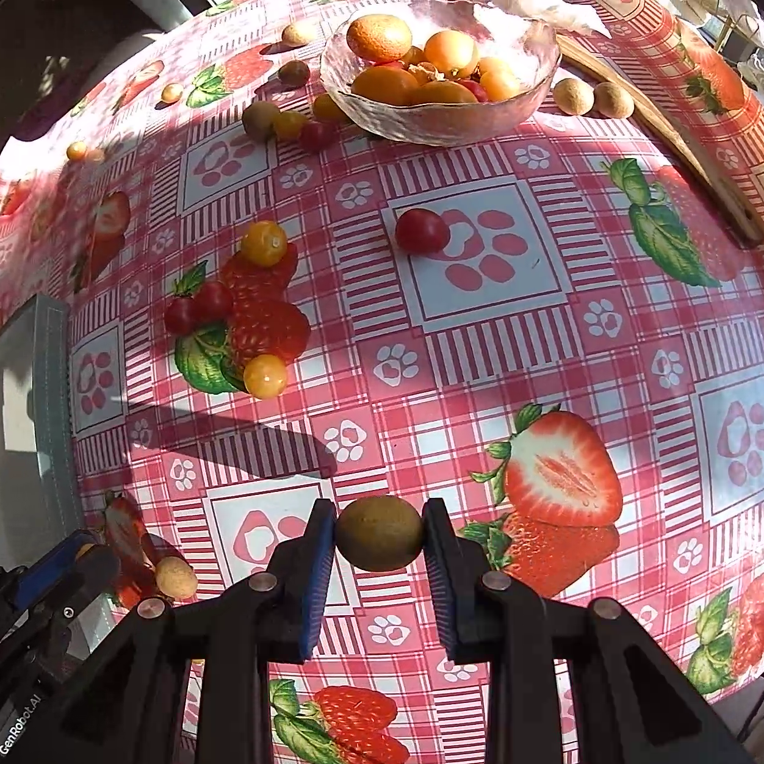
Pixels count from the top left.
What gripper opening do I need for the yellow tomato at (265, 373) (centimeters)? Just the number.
2
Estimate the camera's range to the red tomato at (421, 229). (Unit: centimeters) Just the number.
15
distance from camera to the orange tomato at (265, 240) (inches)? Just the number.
6
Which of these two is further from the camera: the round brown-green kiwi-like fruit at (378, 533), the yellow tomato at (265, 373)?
yellow tomato
